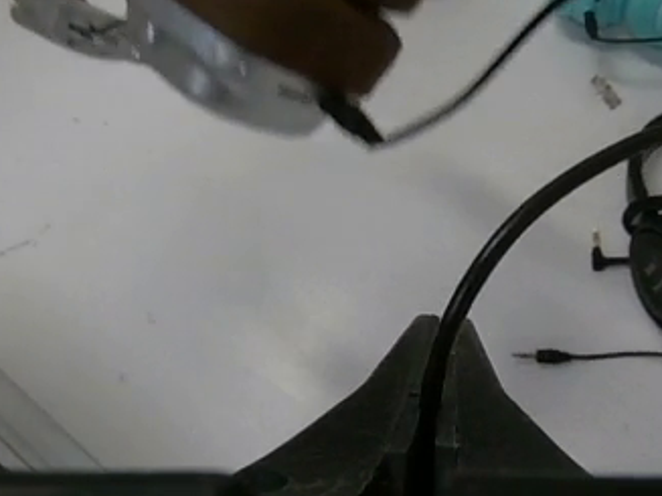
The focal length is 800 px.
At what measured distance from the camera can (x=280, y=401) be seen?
0.49 metres

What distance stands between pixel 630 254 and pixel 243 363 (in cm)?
24.3

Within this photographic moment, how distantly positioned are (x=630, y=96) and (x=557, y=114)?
0.167 feet

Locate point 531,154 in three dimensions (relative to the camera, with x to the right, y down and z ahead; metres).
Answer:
(0.133, -0.062, 0.513)

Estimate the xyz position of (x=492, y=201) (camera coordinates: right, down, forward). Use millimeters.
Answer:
(105, -30, 506)

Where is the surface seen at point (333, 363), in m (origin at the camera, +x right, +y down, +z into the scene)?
(0.003, 0.069, 0.488)

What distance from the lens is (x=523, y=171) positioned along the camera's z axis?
0.51 metres

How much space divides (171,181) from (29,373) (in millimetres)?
155

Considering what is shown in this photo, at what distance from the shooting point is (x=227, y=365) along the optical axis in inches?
20.04

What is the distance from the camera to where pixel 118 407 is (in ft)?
1.70

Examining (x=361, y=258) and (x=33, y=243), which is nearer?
(x=361, y=258)

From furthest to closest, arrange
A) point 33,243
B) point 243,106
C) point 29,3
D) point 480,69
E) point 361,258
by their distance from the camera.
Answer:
point 33,243 > point 480,69 > point 361,258 > point 29,3 > point 243,106

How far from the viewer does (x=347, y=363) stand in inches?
19.12

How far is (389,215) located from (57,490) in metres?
0.49

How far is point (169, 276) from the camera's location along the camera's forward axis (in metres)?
0.55

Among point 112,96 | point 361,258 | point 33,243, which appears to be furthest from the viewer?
point 112,96

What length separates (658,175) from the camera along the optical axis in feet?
1.57

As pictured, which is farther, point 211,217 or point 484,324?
point 211,217

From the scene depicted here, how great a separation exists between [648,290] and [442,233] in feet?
0.45

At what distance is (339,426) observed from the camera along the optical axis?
0.09m

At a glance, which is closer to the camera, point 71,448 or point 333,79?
point 333,79

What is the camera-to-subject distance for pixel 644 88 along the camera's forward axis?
1.677ft

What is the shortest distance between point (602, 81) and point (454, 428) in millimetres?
485
